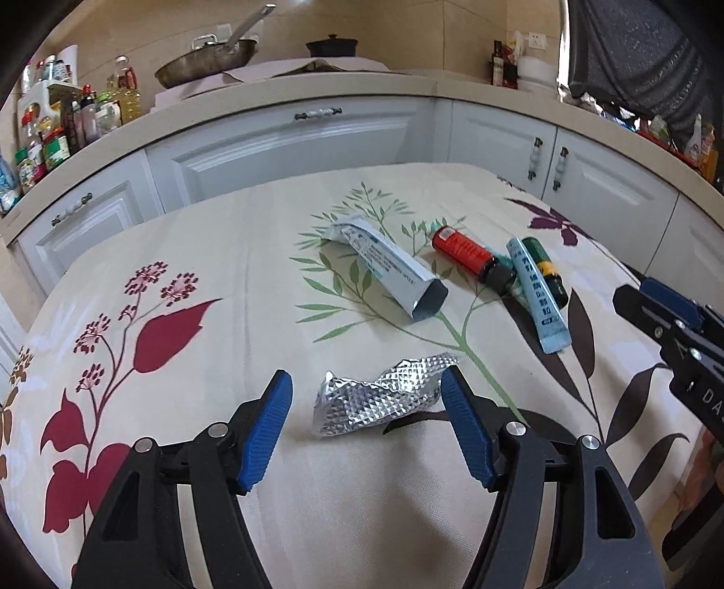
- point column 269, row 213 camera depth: 29cm.
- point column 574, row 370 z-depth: 14cm.
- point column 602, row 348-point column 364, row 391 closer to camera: Point column 364, row 391.
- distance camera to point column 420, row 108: 67cm.
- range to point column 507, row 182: 37cm.
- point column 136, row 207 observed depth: 40cm.
